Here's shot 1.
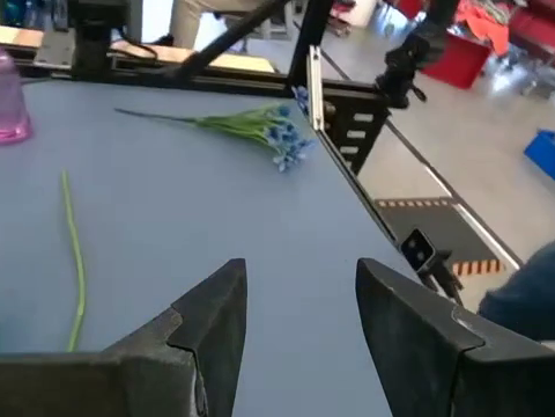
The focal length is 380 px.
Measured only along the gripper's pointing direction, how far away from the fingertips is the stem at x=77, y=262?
8.9 in
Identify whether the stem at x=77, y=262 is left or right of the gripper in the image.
Left
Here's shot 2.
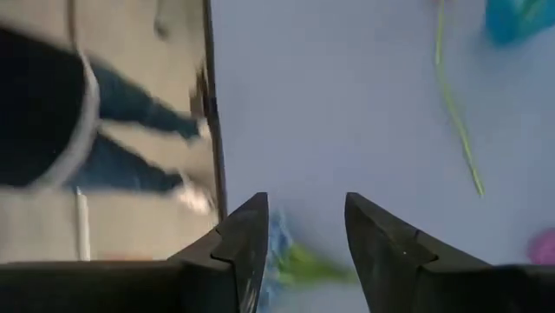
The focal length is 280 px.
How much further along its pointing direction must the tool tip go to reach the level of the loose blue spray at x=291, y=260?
9.3 in
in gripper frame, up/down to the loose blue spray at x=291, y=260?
Down: 9.0 in
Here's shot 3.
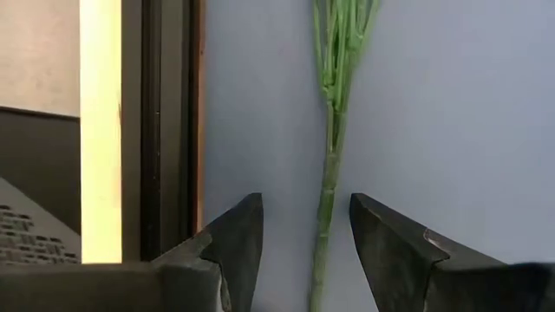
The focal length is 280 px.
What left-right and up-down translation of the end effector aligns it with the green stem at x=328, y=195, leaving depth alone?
Right: 0.3 in and up: 0.2 in
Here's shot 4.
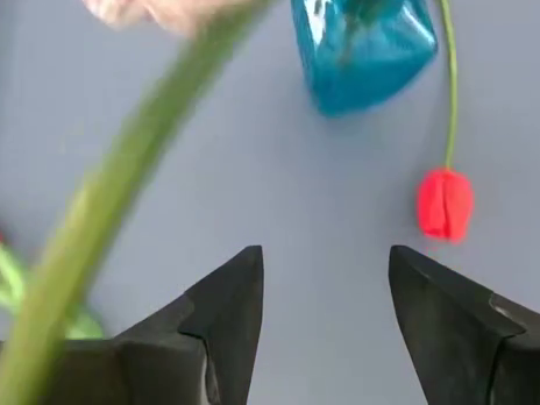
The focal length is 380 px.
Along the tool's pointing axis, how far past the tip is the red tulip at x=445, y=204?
5.4 in
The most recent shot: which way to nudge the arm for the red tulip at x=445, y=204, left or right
Right
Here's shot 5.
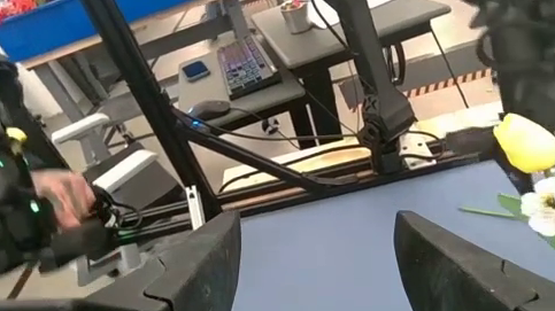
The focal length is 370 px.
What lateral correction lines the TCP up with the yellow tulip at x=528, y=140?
Right: 6.2 in
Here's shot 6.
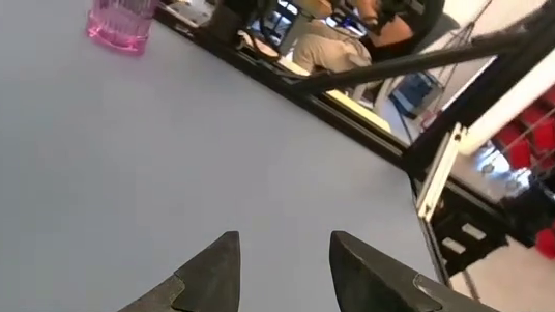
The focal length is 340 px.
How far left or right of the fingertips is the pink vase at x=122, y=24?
Left: 5.7 in
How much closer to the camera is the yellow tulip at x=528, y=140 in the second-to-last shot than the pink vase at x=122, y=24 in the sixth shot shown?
3.1 in
